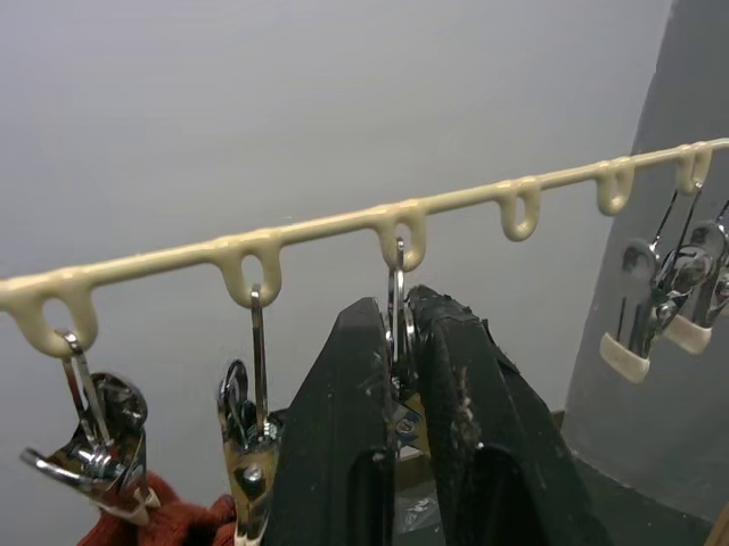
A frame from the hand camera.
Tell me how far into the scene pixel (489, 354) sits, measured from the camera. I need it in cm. 7.3 cm
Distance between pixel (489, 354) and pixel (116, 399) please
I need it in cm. 8.8 cm
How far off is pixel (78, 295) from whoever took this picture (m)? 0.097 m
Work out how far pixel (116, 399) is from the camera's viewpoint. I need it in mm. 107 mm
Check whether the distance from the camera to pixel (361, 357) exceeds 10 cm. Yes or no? no
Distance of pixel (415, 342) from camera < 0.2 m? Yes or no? yes
